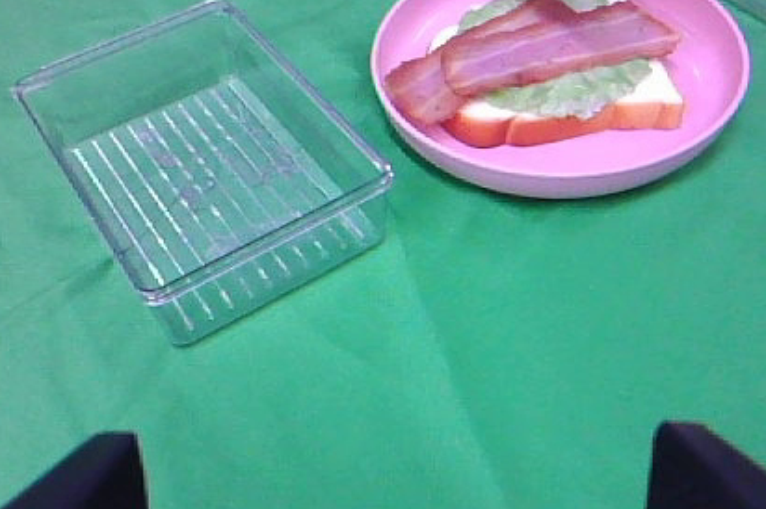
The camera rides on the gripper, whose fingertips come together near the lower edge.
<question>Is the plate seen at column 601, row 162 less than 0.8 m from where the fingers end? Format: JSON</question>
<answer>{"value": true}</answer>
